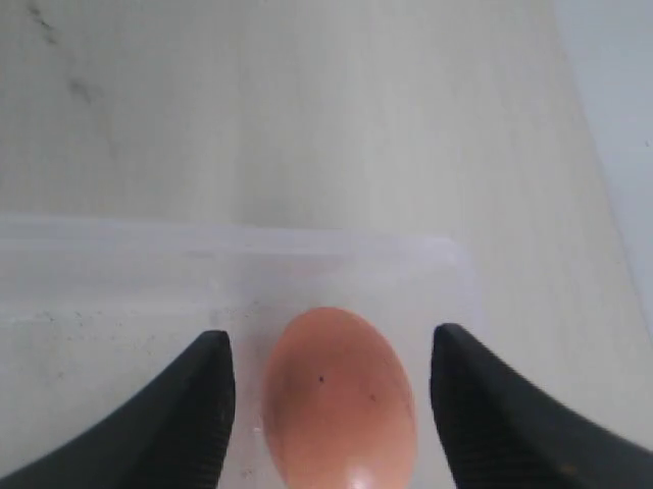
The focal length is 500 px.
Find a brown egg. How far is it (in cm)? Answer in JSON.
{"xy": [339, 408], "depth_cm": 12.6}
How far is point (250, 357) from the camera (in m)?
0.162
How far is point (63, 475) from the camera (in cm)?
6.5
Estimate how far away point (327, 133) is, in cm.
21.7
